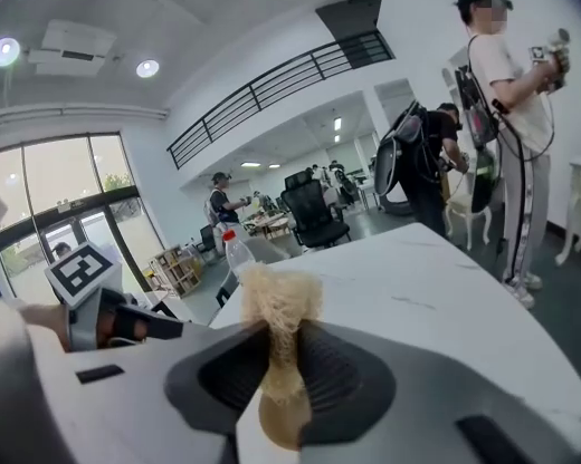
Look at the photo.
the spot at (301,239) camera depth: 185 centimetres
direct distance the spot at (155,187)–the spot at (140,334): 505 centimetres
distance camera to the spot at (155,187): 363 centimetres
the spot at (200,289) / the spot at (301,239) distance: 224 centimetres
range to the spot at (140,334): 10 centimetres
the spot at (200,289) compared to the spot at (327,278), nearer: the spot at (327,278)
the spot at (205,268) or the spot at (427,233) farther away: the spot at (205,268)
